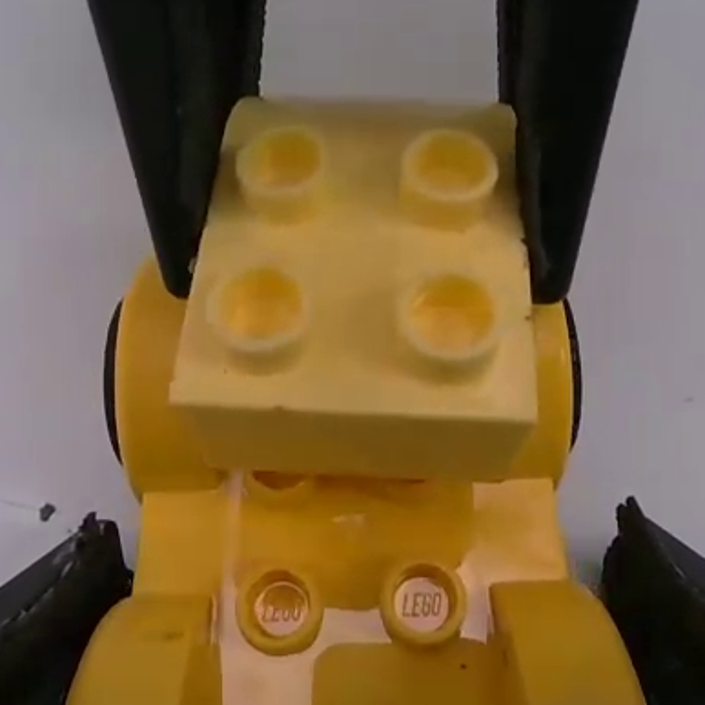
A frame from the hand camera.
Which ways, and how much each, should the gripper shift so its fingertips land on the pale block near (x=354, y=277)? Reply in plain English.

Roughly 1 millimetre to the left, 43 millimetres up and 3 millimetres back.

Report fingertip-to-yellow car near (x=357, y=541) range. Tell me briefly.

approx 11 millimetres

